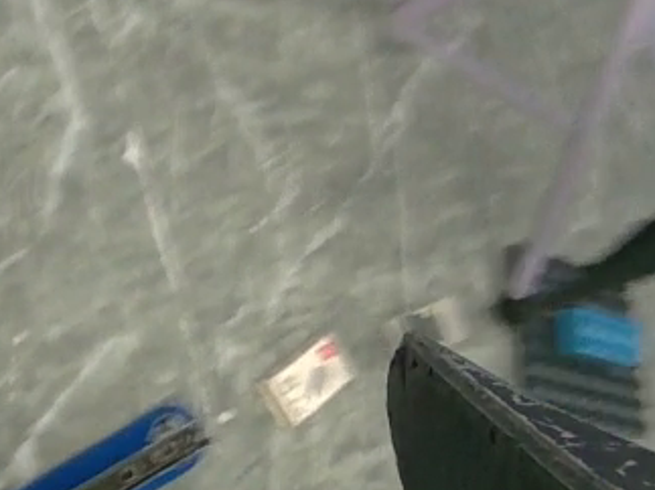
Now find how far the spot at pixel (361, 426) is from the spot at pixel (71, 126). (Unit: cm)
It's about 25.5 cm.

distance from camera to the spot at pixel (361, 426)? (Unit: cm)
Maybe 55.6 cm.

checking depth order, the spot at pixel (402, 327) or the spot at pixel (639, 53) nearer the camera?
The spot at pixel (402, 327).

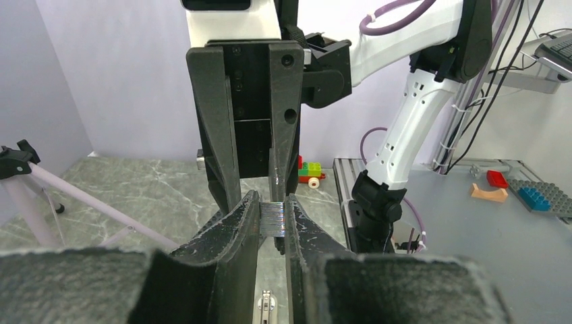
Now find how far the spot at pixel (54, 104) is from the spot at pixel (543, 154). (Unit: cm)
It's about 135.0 cm.

distance from camera to the spot at pixel (329, 38)? (Unit: cm)
Maybe 31.9 cm.

checking depth order, the spot at pixel (543, 154) or the spot at pixel (213, 222) nearer the camera?
The spot at pixel (213, 222).

